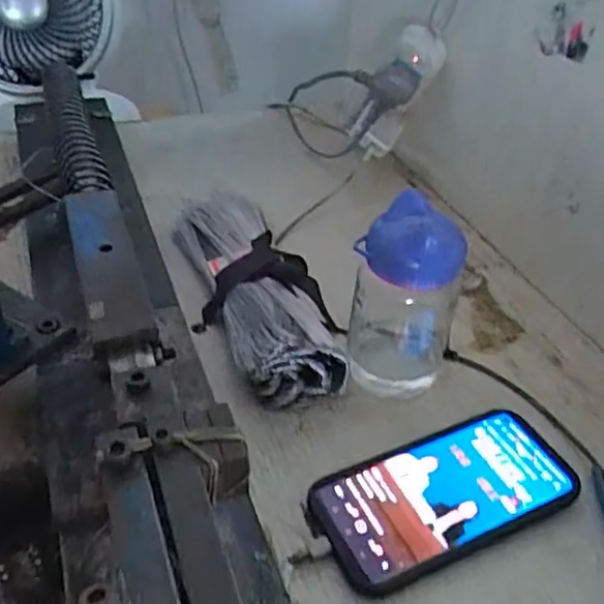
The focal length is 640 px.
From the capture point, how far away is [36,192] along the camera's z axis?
516 millimetres

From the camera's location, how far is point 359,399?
45.8cm

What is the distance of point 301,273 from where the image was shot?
501 millimetres

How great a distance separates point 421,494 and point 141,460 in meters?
0.22

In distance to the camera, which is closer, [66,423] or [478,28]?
[66,423]

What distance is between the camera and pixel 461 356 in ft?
1.62

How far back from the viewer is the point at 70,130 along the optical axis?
0.48 metres

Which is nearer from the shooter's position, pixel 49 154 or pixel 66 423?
pixel 66 423

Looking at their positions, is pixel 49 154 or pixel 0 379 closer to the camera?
pixel 0 379

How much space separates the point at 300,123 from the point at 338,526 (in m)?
0.51

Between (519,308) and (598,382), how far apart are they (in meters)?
0.10

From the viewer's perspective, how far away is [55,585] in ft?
1.16

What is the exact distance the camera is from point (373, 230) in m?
0.41

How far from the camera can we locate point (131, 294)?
0.34 m

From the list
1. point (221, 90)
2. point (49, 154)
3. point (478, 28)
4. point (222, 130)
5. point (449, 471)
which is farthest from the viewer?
point (221, 90)

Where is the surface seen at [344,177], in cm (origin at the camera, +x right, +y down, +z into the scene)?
(4.6, -13.3, 68.2)

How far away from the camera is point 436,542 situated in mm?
375

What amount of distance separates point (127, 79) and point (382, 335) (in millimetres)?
1015

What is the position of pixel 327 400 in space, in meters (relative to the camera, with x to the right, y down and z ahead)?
(0.018, 0.071, 0.456)

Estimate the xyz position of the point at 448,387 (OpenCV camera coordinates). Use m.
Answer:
(0.106, 0.062, 0.465)

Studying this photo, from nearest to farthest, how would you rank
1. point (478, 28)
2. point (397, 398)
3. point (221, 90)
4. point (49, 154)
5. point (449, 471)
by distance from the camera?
point (449, 471) < point (397, 398) < point (49, 154) < point (478, 28) < point (221, 90)

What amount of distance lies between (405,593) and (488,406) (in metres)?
0.15

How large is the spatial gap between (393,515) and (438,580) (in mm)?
44
